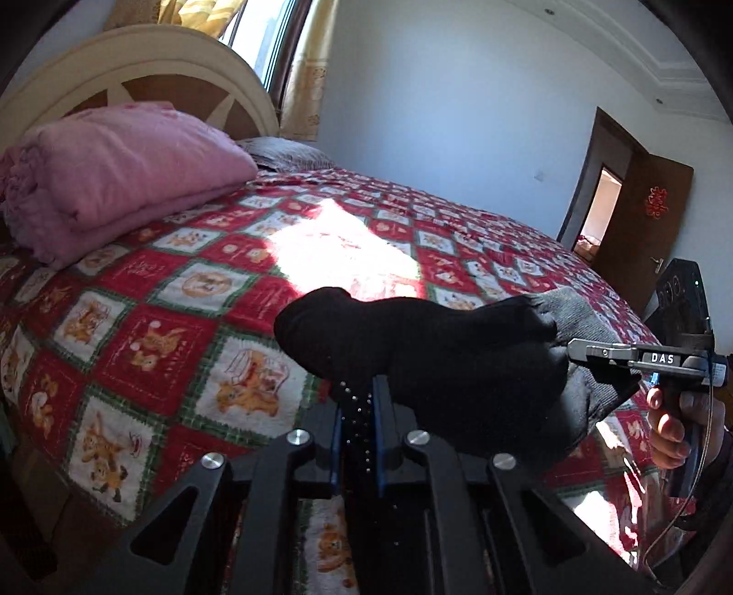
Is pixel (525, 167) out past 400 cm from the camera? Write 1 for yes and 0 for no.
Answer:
0
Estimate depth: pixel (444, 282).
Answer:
I'd estimate 40.1 cm.
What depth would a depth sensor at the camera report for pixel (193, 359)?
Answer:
The depth is 18.7 cm.
